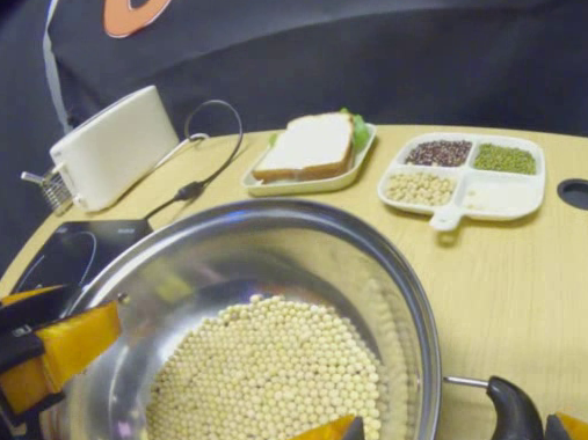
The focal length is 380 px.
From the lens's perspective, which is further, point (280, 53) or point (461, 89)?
point (280, 53)

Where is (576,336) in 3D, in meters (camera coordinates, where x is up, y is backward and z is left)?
(-0.083, -0.175, -0.176)

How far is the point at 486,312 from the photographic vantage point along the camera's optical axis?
0.221m

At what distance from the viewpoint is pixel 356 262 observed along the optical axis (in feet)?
0.708

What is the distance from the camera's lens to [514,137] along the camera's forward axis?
15.97 inches

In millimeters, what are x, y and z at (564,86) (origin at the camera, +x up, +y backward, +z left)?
(263, -436, -379)

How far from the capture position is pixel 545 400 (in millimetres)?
152

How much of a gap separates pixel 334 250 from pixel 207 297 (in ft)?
0.424

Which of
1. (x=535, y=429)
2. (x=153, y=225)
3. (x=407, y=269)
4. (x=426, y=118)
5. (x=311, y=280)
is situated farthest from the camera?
(x=426, y=118)

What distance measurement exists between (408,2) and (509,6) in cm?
15.4

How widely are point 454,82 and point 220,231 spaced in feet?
1.534

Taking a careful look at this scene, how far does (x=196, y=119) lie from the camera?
0.804 metres

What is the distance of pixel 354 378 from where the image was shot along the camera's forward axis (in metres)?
0.210

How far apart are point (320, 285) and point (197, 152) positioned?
1.661 ft

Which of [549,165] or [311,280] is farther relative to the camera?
[549,165]

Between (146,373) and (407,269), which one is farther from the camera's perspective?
(146,373)

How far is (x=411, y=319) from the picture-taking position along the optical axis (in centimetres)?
15.5

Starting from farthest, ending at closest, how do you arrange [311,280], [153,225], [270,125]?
[270,125], [153,225], [311,280]

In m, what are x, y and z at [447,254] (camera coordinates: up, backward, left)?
(-0.031, -0.281, -0.123)

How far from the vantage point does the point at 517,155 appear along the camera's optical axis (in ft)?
1.145

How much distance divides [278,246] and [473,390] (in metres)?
0.172

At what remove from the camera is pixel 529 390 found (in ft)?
0.532

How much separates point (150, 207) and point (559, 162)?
1.838 feet
